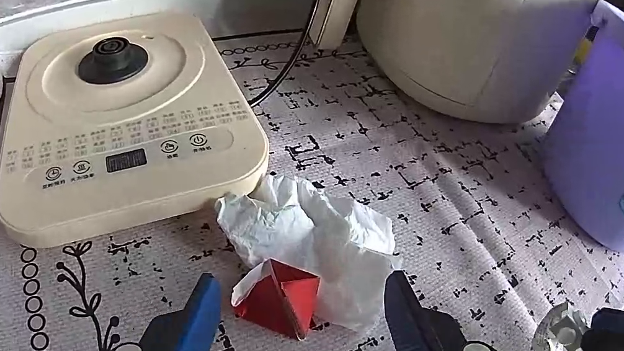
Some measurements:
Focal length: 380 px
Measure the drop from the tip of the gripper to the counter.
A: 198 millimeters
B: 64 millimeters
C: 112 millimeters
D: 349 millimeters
B
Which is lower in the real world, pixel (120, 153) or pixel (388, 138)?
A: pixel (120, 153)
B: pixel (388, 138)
B
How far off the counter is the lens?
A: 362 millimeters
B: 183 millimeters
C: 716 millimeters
B
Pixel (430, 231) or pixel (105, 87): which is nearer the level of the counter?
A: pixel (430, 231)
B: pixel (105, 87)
A
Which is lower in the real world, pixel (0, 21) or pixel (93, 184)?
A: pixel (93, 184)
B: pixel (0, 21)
A
